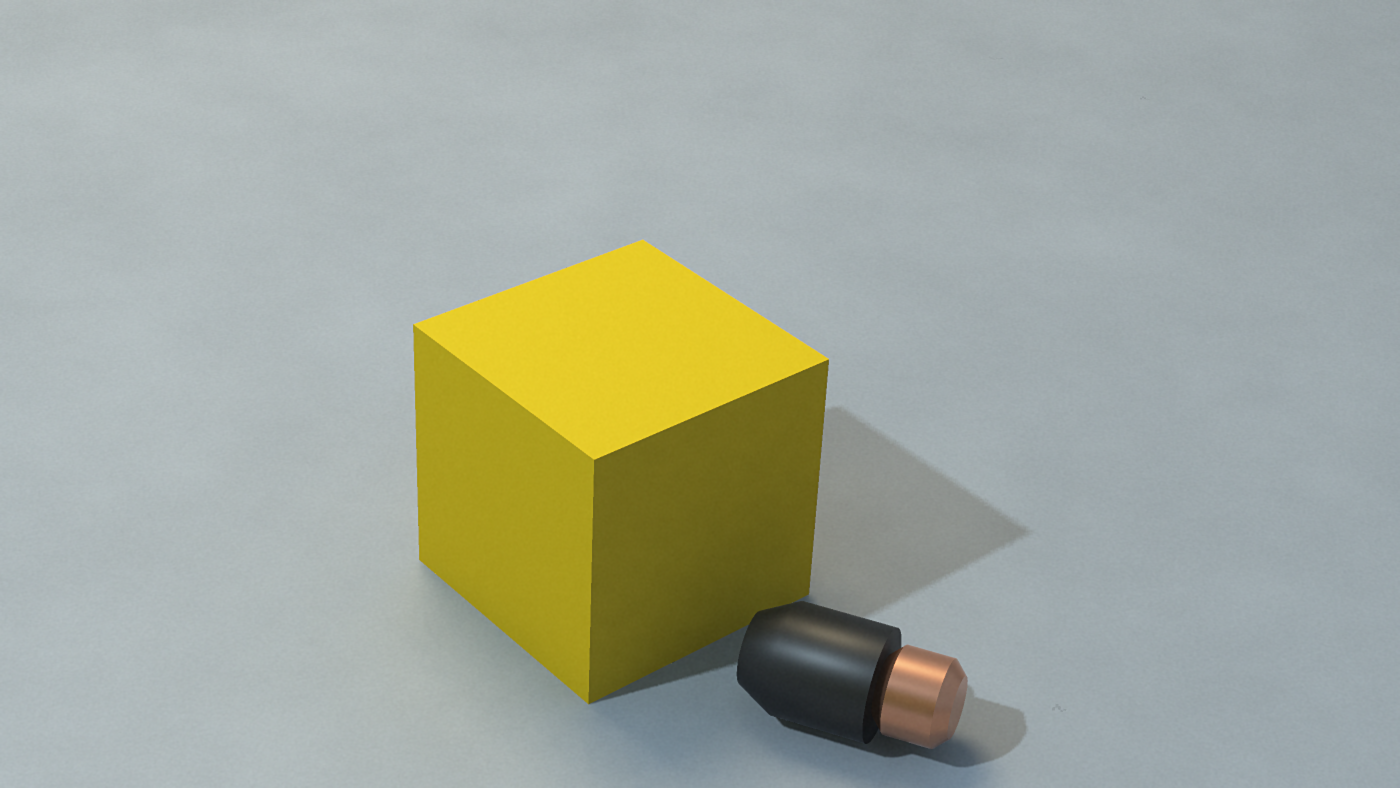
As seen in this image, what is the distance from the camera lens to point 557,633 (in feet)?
1.435

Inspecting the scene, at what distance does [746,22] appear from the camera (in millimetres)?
688

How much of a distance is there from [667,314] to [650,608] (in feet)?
0.180

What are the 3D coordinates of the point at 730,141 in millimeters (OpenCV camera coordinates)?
(8, -66, 626)

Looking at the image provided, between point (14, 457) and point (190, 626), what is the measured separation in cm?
6.9

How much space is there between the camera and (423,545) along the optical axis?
1.534 feet

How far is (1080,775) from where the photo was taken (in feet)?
1.400

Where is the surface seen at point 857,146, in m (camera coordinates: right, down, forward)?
(0.041, -0.064, 0.627)

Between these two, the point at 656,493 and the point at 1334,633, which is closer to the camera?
the point at 656,493

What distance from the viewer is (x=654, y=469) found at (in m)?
0.419

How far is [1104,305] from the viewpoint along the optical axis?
0.564m

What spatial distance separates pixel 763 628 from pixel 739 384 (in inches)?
1.71

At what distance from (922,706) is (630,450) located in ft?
0.221

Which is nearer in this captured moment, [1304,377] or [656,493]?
[656,493]

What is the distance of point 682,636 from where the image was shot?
17.58 inches

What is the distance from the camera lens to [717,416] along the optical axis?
1.391ft

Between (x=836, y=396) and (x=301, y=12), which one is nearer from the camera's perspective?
(x=836, y=396)
